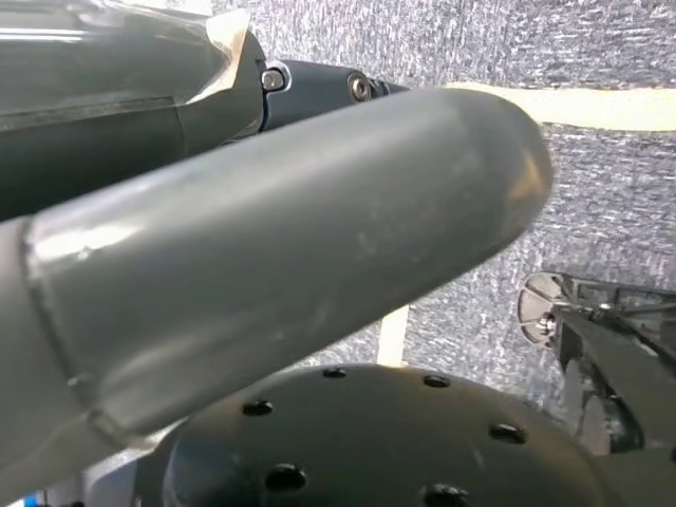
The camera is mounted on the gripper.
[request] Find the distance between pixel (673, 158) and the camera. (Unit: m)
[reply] 0.404 meters
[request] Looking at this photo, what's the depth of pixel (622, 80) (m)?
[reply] 0.421 meters
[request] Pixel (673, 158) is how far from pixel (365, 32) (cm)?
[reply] 37.5 centimeters
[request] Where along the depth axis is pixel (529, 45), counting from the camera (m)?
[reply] 0.469 meters
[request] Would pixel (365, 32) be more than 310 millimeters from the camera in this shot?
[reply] yep
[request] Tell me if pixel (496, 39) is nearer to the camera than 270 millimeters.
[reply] nope
